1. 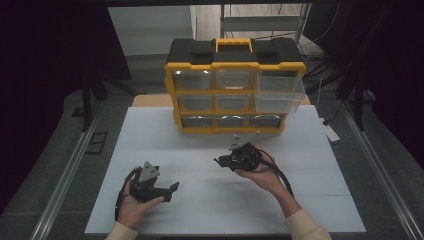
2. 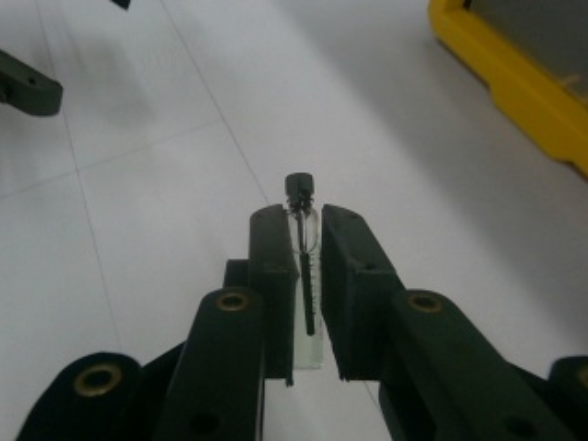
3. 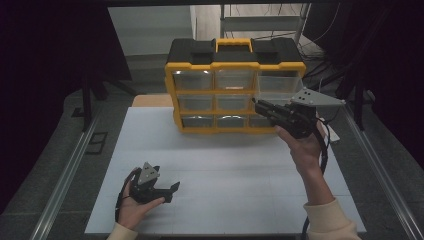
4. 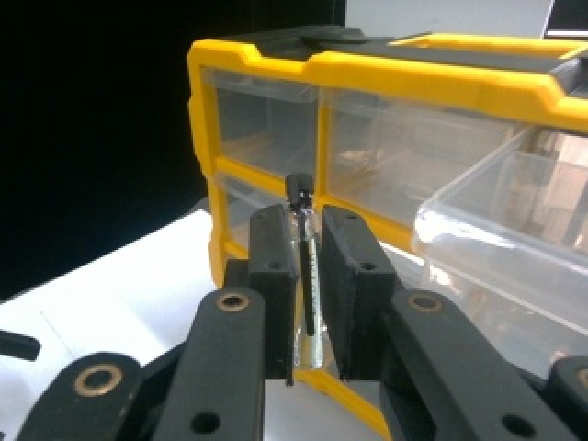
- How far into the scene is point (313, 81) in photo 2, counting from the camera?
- About 26.4 cm.
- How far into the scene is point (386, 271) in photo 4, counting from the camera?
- Looks like 7.7 cm.
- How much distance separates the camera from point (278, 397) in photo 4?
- That's 39.5 cm.
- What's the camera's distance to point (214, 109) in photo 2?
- Estimated at 25.1 cm.
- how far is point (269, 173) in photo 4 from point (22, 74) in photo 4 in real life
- It's about 97.0 cm.
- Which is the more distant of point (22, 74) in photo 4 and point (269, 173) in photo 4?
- Point (22, 74) in photo 4, it's more distant.
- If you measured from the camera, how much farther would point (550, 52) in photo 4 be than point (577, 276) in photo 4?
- It's 17.4 cm farther away.
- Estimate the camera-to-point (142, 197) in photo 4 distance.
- It's about 136.0 cm away.
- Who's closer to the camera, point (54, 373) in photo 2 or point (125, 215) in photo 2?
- Pretty sure it's point (54, 373) in photo 2.
